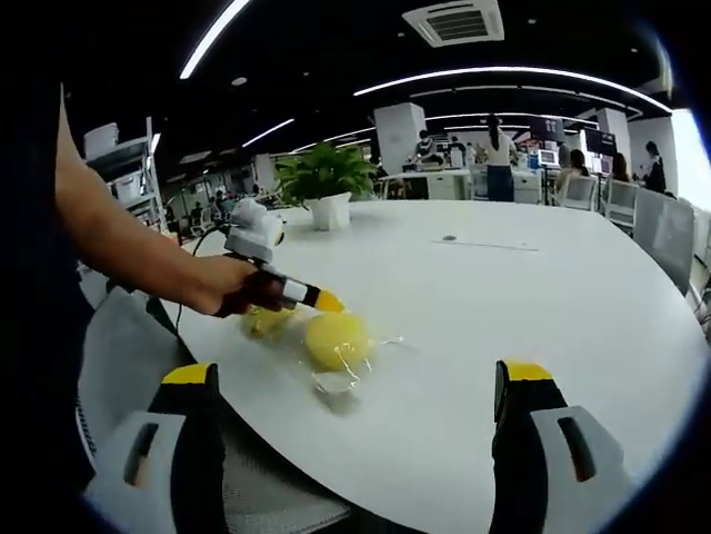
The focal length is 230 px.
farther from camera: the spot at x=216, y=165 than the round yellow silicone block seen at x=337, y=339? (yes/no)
Yes
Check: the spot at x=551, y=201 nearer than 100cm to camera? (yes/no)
No
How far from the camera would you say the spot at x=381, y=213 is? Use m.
1.006
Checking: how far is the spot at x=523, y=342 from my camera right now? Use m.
0.231
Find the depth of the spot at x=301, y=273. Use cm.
54.7
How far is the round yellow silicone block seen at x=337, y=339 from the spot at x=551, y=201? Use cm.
294.8
